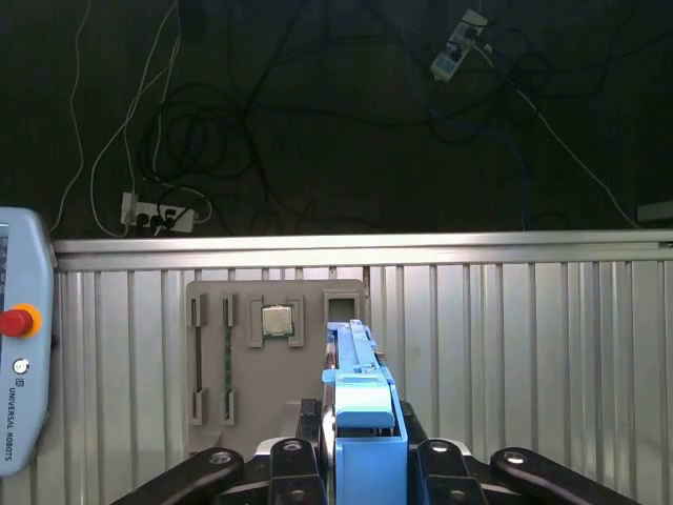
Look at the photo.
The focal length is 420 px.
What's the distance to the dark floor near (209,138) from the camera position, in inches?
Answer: 52.1 inches
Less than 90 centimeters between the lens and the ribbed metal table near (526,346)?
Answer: Yep
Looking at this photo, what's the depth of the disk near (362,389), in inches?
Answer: 5.3 inches
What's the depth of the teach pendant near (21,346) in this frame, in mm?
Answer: 451 millimeters
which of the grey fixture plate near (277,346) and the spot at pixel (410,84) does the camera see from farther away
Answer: The spot at pixel (410,84)
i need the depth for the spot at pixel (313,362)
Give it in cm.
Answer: 48.5 centimeters
